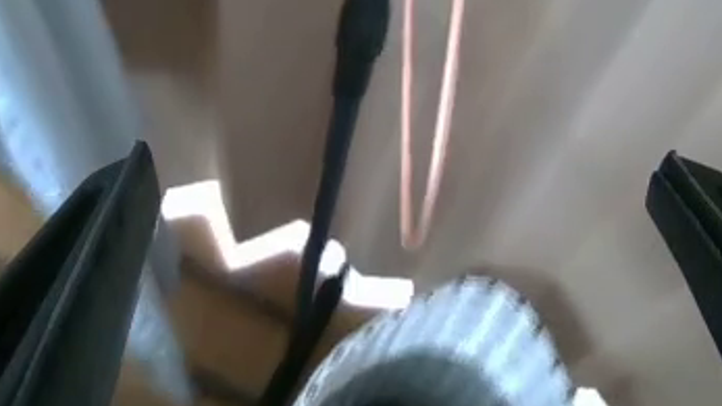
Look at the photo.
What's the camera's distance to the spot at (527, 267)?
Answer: 92.4 cm
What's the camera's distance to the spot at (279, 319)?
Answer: 118.8 cm
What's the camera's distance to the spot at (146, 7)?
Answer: 83.0 cm
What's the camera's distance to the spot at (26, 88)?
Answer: 36.0 cm
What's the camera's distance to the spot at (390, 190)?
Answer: 93.3 cm
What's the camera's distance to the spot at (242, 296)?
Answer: 119.5 cm
